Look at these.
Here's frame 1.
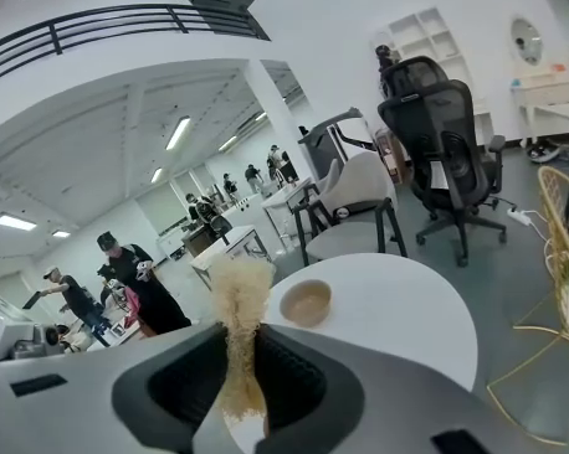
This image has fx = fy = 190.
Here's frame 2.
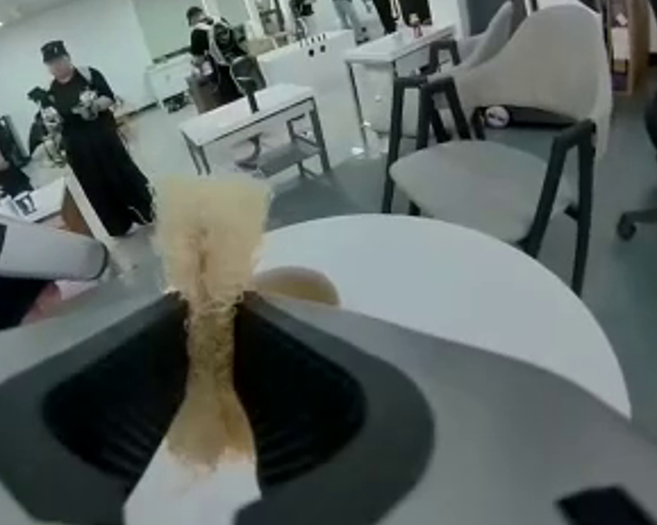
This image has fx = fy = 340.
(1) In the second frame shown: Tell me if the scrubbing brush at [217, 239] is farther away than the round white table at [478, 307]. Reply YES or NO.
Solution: NO
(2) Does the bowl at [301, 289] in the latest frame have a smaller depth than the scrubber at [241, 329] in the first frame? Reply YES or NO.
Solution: NO
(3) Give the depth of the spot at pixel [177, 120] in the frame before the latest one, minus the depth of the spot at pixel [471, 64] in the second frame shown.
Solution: 6.5 feet
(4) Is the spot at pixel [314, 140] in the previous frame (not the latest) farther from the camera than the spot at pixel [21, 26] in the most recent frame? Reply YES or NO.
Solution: NO
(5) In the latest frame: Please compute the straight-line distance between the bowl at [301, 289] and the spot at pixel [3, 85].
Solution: 18.6 feet
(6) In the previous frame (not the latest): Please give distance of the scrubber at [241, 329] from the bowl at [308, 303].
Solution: 1.1 feet
